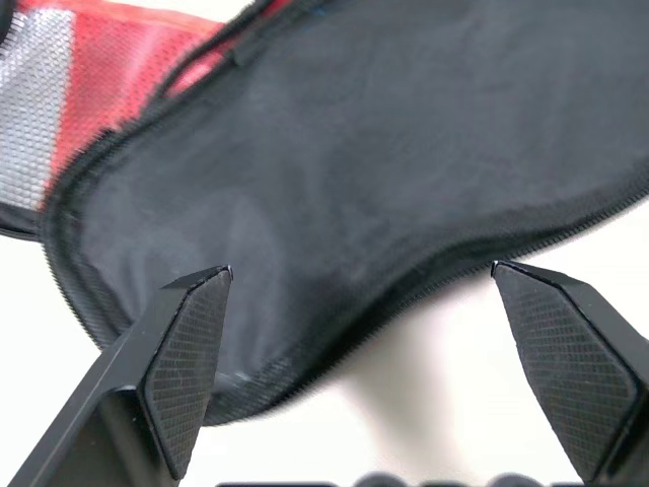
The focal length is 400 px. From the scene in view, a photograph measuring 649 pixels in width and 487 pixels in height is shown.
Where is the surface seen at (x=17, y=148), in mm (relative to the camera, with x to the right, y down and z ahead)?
(-149, -47, 195)

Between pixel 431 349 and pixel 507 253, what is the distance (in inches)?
1.69

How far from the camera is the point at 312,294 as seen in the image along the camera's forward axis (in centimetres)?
13.6

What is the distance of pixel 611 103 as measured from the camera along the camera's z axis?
15.7 cm

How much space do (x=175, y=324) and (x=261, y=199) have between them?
89 mm

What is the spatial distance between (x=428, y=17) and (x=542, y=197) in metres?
0.107

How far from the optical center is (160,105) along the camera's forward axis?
176mm

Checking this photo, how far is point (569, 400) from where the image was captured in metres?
0.074

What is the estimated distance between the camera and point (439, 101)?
16.8cm

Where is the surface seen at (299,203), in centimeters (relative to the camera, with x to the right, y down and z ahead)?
(-0.7, -1.5, 15.1)

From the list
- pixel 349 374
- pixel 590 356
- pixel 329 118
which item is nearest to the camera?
pixel 590 356

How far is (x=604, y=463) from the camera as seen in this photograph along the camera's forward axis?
6.5cm

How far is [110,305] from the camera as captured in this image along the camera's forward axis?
14.3cm

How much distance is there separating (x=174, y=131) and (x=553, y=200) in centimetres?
15.3

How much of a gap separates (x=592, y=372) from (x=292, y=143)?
0.130 meters

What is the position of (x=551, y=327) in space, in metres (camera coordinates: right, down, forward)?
(0.047, 0.017, 0.080)

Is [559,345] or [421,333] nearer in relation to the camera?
[559,345]

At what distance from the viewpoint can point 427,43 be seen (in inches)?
7.22

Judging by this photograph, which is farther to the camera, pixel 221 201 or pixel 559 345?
pixel 221 201

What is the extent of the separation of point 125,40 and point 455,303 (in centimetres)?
19.9

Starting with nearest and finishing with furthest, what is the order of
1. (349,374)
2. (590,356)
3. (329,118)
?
1. (590,356)
2. (349,374)
3. (329,118)

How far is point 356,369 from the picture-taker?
13.1 centimetres
